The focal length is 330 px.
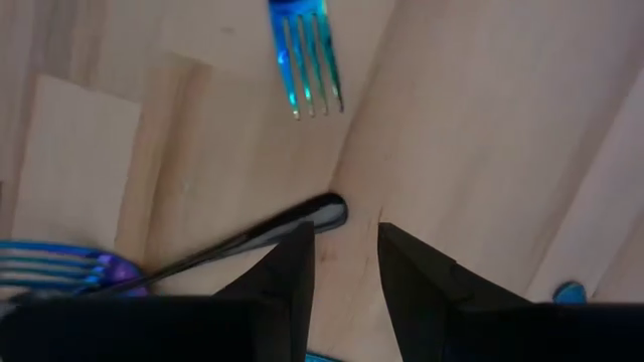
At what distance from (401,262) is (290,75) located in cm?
10.2

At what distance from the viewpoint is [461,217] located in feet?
0.590

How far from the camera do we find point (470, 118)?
16.7 cm

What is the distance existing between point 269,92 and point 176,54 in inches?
1.66

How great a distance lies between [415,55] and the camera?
155 millimetres

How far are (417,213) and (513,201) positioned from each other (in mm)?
58

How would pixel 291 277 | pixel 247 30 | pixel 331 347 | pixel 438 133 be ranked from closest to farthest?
pixel 291 277
pixel 247 30
pixel 438 133
pixel 331 347

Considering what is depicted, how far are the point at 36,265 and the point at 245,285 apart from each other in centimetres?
15.0

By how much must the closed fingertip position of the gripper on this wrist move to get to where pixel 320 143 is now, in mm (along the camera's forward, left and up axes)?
(49, 12, 39)

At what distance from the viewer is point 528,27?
16.0 centimetres

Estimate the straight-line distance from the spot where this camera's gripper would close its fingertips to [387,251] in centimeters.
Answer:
1.8

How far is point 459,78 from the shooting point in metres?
0.161

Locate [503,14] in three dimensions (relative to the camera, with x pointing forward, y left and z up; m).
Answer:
(0.157, -0.087, 0.083)

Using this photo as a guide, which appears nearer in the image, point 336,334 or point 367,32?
point 367,32

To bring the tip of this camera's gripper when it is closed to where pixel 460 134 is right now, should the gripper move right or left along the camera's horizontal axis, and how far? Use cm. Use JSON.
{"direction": "right", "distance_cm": 6.0}

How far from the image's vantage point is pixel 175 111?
14.6cm

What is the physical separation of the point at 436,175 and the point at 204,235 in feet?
0.402

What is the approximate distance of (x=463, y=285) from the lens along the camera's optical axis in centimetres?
6.7

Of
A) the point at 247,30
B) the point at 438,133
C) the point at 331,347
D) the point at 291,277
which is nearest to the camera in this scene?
the point at 291,277

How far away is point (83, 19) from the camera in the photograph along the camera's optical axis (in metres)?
0.133

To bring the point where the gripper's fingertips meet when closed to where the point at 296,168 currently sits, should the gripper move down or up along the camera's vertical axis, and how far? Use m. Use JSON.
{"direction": "up", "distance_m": 0.027}

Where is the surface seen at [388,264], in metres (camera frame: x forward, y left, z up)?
(0.094, -0.019, -0.023)

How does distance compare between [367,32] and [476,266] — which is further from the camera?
[476,266]

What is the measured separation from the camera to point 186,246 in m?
0.161

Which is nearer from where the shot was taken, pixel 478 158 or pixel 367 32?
pixel 367 32

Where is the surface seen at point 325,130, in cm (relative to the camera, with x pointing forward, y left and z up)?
(15.8, -0.1, 2.6)

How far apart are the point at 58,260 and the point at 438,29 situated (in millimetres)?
211
